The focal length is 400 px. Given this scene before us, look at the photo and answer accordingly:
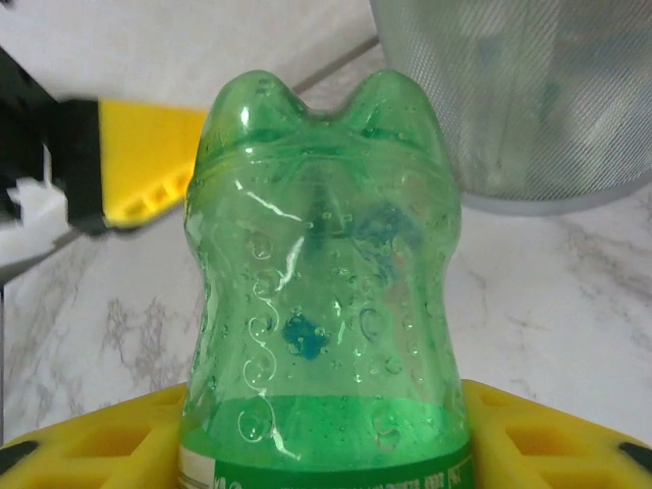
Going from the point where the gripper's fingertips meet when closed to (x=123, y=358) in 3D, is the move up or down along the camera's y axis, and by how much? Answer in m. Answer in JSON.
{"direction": "down", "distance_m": 0.057}

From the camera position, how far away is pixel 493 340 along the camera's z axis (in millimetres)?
249

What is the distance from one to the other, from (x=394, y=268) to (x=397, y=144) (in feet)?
0.070

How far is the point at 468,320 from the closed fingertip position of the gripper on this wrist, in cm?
19.5

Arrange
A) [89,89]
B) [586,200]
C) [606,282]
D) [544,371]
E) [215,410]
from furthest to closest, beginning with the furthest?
[89,89]
[586,200]
[606,282]
[544,371]
[215,410]

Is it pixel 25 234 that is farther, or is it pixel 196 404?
pixel 25 234

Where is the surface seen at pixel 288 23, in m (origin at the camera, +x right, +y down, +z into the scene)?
(-0.056, -0.342, 0.608)

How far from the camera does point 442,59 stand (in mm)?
245

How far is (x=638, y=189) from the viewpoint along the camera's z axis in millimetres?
290

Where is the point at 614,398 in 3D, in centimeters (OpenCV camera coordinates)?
(15.1, 7.9, 20.8)

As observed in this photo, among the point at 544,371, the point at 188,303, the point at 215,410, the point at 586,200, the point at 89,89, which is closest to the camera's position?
the point at 215,410

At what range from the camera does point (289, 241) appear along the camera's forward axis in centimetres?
6.2

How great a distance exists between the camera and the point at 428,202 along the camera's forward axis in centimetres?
7.1

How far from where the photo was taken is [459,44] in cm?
23.1

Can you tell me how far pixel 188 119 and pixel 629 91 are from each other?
0.241 m

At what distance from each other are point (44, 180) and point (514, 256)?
0.281 m

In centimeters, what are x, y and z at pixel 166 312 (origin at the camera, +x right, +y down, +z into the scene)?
(-14.3, 5.8, 35.9)

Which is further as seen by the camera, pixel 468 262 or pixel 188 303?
pixel 188 303

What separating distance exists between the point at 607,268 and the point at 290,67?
547 millimetres

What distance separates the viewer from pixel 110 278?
42.1 cm

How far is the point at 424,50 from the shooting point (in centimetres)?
25.0

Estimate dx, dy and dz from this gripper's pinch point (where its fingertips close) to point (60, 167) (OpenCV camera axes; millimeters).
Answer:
(-114, -70, 76)

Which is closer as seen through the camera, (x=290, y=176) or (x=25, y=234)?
(x=290, y=176)

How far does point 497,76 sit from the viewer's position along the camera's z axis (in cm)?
23.4

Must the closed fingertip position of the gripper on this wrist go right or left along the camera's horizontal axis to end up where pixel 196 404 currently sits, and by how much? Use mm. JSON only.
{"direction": "left", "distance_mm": 22}

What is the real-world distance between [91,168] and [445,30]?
0.201m

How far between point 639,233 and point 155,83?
0.560 metres
